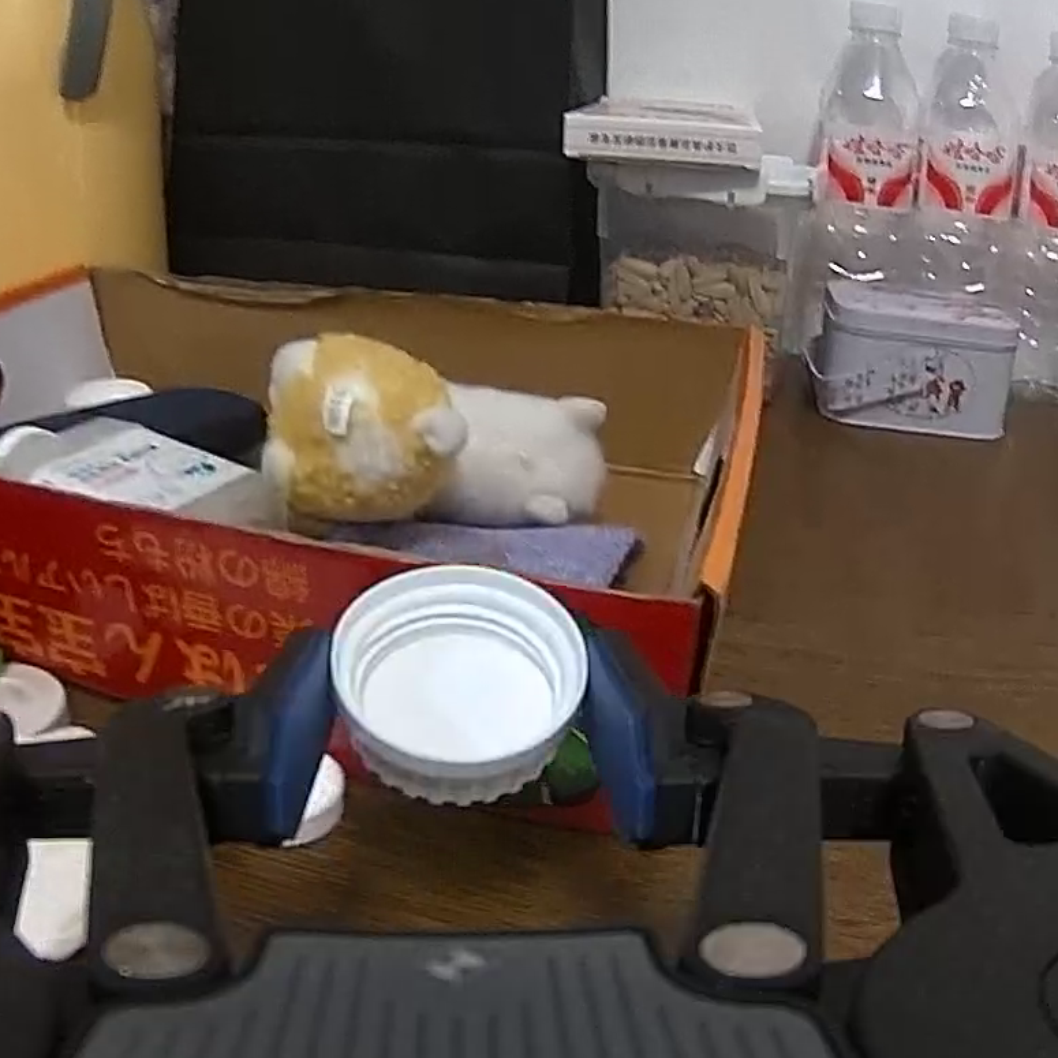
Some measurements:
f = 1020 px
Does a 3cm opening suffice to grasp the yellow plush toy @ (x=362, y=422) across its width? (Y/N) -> N
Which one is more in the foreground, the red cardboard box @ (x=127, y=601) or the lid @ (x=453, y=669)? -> The lid
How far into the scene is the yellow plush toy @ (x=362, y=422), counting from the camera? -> ~28cm
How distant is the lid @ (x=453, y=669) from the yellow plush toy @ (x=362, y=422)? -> ~15cm
